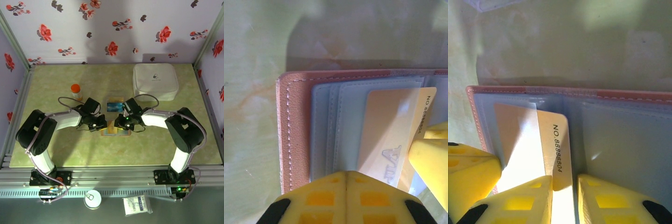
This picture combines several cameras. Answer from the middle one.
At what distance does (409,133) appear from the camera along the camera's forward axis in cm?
11.3

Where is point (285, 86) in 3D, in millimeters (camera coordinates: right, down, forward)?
(-18, -9, 67)

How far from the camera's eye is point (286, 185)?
0.083m

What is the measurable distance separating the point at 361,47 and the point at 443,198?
88 mm

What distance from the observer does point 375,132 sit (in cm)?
9.6

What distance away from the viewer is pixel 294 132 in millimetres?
75

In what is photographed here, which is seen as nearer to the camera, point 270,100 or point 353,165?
point 270,100

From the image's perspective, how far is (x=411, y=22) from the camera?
3.85 inches

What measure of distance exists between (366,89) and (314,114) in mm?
26

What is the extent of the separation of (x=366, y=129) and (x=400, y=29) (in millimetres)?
56

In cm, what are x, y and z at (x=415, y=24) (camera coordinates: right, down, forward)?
(4.5, -4.9, 10.0)

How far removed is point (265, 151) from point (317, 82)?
3.6cm

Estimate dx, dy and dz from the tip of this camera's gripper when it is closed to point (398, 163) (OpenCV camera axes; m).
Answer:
(0.036, 0.004, 0.024)

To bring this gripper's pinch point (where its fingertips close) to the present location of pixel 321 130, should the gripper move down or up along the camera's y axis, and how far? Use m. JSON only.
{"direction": "up", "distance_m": 0.022}

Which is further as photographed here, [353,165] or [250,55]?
[353,165]

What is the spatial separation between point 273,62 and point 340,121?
0.119 ft

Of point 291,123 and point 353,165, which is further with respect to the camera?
point 353,165

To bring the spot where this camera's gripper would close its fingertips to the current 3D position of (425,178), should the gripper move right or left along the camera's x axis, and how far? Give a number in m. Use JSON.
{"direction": "right", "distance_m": 0.047}

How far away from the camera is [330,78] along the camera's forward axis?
7.6cm

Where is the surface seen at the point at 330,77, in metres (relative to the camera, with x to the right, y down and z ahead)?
(-0.002, -0.014, 0.076)

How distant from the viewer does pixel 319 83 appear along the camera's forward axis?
0.242ft

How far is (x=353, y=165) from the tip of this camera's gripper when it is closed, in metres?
0.004

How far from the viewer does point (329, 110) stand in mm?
78

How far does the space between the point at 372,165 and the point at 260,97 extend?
0.232ft

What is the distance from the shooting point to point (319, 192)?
0.071 meters
